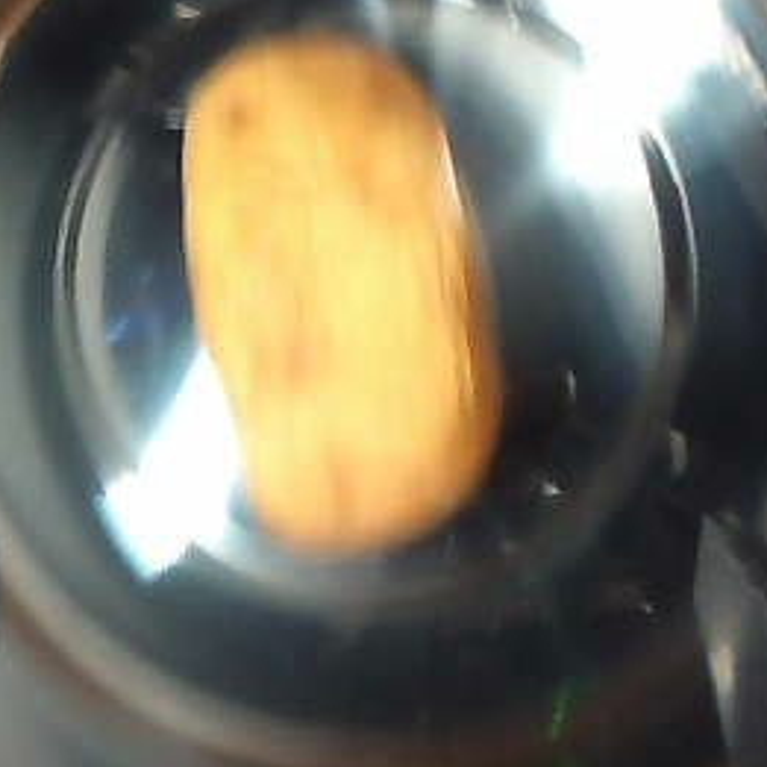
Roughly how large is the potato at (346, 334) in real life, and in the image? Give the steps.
Real size: about 9.3 cm
Edge pixels: (288, 33), (387, 547)
Apparent size = sqrt((387 - 288)^2 + (547 - 33)^2) = 523 px
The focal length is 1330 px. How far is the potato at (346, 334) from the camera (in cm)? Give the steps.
Distance from the camera = focal length * real size / apparent size = 1330 * 9.3 / 523 = 23.7 cm
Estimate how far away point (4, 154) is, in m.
0.285
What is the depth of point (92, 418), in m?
0.282
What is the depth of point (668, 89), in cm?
26.6
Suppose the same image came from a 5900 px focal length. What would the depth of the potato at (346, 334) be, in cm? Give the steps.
Distance from the camera = focal length * real size / apparent size = 5900 * 9.3 / 523 = 104.9 cm
